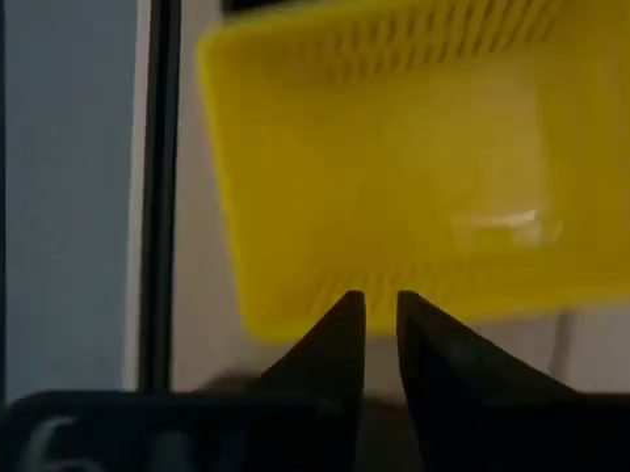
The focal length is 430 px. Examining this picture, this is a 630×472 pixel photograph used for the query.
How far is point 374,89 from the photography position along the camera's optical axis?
0.792 ft

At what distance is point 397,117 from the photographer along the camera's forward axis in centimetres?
24.3

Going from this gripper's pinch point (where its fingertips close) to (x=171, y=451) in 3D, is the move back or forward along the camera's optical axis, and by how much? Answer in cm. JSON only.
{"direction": "back", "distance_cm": 7.2}

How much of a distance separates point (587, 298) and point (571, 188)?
9.5 cm

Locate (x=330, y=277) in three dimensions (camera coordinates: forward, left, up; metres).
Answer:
(0.236, -0.009, -0.023)

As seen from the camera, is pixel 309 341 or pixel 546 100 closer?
pixel 309 341

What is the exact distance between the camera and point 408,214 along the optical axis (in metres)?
0.244

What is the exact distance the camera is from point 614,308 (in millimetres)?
239

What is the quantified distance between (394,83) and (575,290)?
0.485 ft

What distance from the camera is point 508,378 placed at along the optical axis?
6.0 centimetres

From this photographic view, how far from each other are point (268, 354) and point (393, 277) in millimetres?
92

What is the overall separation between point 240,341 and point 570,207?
20.7cm

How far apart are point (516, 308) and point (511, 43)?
151 millimetres

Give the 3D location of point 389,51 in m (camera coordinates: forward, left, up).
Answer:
(0.209, -0.037, 0.092)

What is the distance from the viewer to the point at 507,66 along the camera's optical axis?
23.0cm

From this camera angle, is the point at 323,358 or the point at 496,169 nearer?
the point at 323,358

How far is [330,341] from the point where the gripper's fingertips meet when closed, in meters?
0.037

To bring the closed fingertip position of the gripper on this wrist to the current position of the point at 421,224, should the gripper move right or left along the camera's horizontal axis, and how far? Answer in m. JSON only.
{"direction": "right", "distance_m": 0.044}

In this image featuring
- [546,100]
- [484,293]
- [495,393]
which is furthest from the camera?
[546,100]

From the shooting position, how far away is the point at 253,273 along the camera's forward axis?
0.172 m

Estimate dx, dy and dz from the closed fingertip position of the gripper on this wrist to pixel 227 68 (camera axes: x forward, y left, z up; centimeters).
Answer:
(6.3, 5.3, 8.6)

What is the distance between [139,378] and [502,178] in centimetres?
26.1

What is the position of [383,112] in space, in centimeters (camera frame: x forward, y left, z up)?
(24.3, -4.0, 7.1)

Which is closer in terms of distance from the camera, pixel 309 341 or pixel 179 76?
pixel 309 341

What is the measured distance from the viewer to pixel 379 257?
24.7cm

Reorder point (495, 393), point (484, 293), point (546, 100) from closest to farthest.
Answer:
point (495, 393) < point (484, 293) < point (546, 100)

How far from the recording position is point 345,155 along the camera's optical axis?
246 millimetres
